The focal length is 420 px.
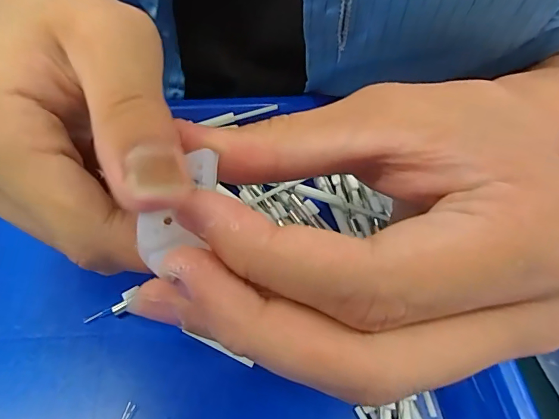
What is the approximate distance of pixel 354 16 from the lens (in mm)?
164

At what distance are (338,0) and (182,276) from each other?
120 millimetres

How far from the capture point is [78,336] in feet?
0.550

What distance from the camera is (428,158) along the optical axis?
0.117 m

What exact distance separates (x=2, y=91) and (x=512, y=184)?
0.125 m

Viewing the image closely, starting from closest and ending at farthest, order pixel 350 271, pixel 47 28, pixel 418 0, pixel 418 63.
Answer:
pixel 350 271, pixel 47 28, pixel 418 0, pixel 418 63

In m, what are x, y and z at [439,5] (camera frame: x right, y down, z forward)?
(0.053, -0.070, 0.160)

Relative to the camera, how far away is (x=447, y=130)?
0.121 m

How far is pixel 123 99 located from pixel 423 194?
80mm

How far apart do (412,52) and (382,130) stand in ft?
0.239

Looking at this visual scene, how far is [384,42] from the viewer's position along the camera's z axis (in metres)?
0.174

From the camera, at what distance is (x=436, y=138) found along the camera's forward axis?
0.393ft

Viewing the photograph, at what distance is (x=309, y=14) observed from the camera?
0.535 ft

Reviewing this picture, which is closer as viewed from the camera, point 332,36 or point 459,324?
point 459,324

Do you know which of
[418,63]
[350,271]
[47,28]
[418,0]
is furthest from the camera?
[418,63]

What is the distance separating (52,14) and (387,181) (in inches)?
4.32

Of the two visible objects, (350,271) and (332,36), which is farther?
(332,36)

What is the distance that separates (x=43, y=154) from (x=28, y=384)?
109 mm

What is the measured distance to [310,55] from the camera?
182mm

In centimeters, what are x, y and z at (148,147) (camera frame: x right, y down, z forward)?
(-3.0, -1.4, 9.3)

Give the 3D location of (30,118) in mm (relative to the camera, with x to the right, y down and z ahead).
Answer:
(-67, -24, 104)

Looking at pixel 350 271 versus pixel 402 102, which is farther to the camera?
pixel 402 102

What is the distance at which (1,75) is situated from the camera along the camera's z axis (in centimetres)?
10.4
